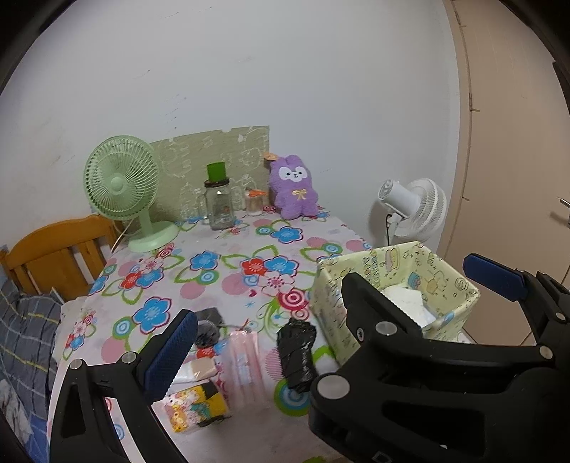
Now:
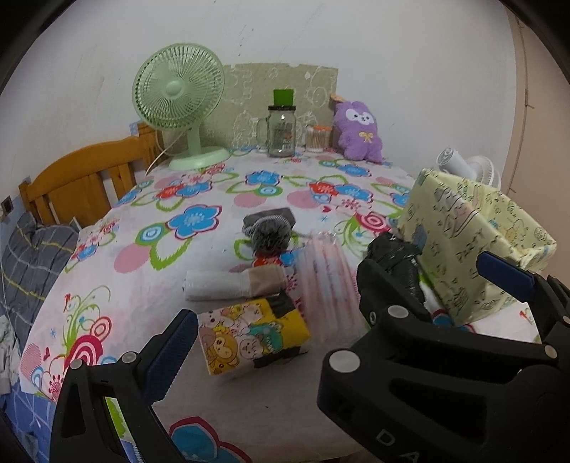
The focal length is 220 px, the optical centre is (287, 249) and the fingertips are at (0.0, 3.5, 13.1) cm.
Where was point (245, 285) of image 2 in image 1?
[189, 375]
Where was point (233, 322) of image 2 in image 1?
[183, 401]
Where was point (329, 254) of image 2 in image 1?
[246, 344]
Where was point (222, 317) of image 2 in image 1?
[176, 399]
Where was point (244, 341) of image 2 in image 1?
[189, 414]
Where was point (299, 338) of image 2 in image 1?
[220, 411]
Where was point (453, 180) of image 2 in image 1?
[357, 257]
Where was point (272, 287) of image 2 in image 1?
[206, 375]
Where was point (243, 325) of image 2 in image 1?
[188, 404]
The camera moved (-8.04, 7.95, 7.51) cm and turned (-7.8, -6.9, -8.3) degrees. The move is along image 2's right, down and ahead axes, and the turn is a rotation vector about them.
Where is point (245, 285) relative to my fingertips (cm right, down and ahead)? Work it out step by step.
Match in image 1: (189, 375)
Lens distortion: too large to triangulate
Depth by eye ≈ 19.0 cm
Right of the camera = (x − centre x) × depth ÷ focal length = (245 − 287) × 19.0 ÷ 220 = -3.6 cm
Down from the camera = (y − centre y) × depth ÷ focal length = (285 − 249) × 19.0 ÷ 220 = 3.1 cm
From the fingertips = (right, down, depth) − fingertips = (-3.6, 3.1, 19.0) − (0.0, 3.5, 13.1) = (-3.6, -0.4, 5.9) cm
Between the fingers? no
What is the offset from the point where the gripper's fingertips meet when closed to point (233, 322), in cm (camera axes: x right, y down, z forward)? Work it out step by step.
Match in image 1: (183, 401)
Lens distortion: too large to triangulate
Depth by eye ≈ 14.9 cm
Right of the camera ≈ -3.9 cm
Down from the camera ≈ 5.3 cm
From the fingertips = (right, down, depth) − fingertips = (-3.9, 5.3, 14.9) − (0.0, 3.5, 13.1) = (-3.9, 1.8, 1.8) cm
Between the fingers? no
